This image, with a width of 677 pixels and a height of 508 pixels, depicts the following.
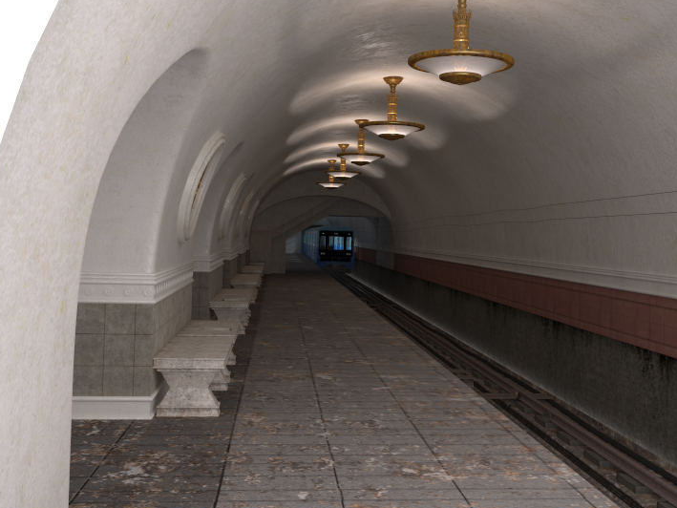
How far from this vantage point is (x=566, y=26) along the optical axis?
27.6ft

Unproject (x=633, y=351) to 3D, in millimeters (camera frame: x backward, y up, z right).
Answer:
(-10947, -1276, 3845)

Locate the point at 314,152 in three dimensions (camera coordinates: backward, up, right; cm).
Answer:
(-2365, 285, -66)

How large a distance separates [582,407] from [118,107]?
1009 centimetres

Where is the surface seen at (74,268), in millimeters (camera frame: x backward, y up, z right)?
(-4396, -74, -1345)

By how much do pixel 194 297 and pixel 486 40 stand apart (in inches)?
242

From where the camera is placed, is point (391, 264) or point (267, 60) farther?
point (391, 264)

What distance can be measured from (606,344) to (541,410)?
55.6 inches

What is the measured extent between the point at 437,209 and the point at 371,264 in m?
18.9

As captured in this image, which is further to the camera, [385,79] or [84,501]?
[385,79]

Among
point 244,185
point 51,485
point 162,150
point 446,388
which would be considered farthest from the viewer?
point 244,185

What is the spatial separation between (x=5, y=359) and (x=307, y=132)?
14.8m

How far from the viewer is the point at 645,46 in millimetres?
7837

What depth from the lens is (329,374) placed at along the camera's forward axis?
32.0ft

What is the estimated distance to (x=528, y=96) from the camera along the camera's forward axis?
11.3 metres

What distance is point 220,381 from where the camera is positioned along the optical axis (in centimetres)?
866

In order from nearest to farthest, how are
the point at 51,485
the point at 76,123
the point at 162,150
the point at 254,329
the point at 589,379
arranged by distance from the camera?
1. the point at 76,123
2. the point at 51,485
3. the point at 162,150
4. the point at 589,379
5. the point at 254,329

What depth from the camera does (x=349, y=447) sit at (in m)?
6.45

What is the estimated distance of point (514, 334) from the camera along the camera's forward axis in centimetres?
1649

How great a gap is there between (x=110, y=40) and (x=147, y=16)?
0.39 m

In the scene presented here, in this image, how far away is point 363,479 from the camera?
5612mm

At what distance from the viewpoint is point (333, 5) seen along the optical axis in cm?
762

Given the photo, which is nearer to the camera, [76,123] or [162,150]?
[76,123]
